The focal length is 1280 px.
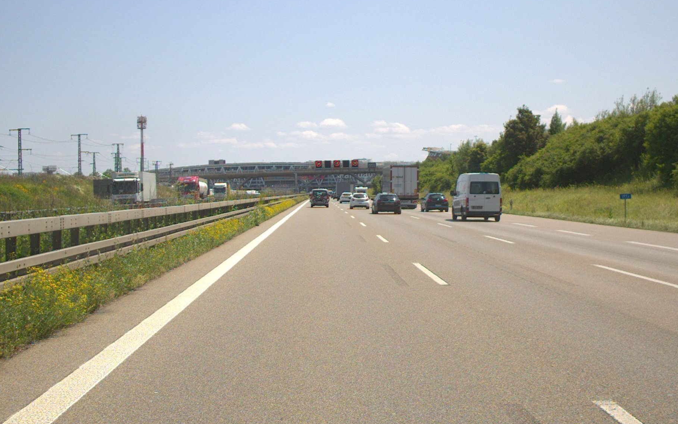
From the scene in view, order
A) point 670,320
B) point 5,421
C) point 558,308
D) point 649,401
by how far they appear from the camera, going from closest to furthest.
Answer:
point 5,421 → point 649,401 → point 670,320 → point 558,308

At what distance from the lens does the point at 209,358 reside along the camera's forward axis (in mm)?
11655

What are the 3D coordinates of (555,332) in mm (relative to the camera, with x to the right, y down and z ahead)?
(2376, 1314, 14133)

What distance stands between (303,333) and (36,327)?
2.90 meters

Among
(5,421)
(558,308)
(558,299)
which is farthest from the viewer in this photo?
(558,299)

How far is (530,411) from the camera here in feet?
29.7

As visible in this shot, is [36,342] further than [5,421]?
Yes

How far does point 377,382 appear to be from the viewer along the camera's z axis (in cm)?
1036

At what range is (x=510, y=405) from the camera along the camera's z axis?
30.5 ft

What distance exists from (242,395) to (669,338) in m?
5.79

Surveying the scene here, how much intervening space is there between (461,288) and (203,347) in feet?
27.3

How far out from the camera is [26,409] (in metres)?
8.98

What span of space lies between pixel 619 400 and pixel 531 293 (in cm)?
989

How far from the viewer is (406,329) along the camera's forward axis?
47.0 ft

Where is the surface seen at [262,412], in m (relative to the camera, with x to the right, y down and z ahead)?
(-0.53, 1.38, 8.91)

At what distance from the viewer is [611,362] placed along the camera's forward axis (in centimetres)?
1167

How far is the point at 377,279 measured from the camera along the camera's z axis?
2192 cm

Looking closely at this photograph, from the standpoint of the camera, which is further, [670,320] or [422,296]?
[422,296]

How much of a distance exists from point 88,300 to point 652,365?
6692mm

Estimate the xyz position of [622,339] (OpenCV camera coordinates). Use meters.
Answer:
(2.98, 1.33, 13.54)

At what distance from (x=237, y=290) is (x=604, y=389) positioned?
10.2 metres

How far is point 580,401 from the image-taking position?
9.40 metres
